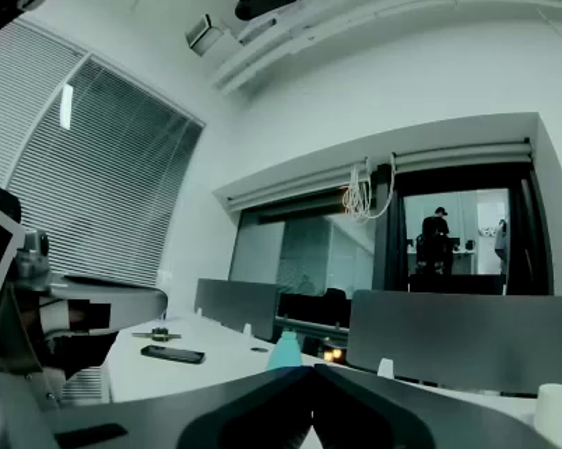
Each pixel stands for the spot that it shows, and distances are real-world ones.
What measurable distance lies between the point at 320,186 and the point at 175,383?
1207mm

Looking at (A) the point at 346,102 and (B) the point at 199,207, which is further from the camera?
(B) the point at 199,207

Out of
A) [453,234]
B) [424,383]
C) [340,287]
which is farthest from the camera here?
[340,287]

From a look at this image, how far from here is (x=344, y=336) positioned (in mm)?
1395

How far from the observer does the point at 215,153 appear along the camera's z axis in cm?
194.8

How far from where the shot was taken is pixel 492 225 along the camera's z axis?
86.5 centimetres

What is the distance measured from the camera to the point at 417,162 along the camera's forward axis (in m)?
0.951

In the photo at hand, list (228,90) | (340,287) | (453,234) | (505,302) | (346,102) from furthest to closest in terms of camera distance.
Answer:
(228,90) > (340,287) > (346,102) > (453,234) > (505,302)

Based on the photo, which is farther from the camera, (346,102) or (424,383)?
(346,102)

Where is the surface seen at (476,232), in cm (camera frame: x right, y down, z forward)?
(110.1, 0.2, 92.0)

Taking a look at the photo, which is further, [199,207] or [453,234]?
[199,207]

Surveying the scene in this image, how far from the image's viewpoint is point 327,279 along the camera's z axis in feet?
5.061

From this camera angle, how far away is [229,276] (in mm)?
1898

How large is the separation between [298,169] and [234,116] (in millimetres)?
1222

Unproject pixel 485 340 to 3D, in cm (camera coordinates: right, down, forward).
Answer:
(47.6, 25.4, 30.9)

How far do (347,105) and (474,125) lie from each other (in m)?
0.702

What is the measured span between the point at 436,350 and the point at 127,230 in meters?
1.823

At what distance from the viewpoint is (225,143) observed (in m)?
2.030

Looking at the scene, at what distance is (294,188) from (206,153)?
3.121 feet

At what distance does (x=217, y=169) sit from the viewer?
1945 mm

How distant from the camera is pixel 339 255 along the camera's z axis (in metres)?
1.532

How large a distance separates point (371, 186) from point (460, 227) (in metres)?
0.587

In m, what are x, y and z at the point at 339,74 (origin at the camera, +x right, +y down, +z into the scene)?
(0.376, -1.087, 1.375)
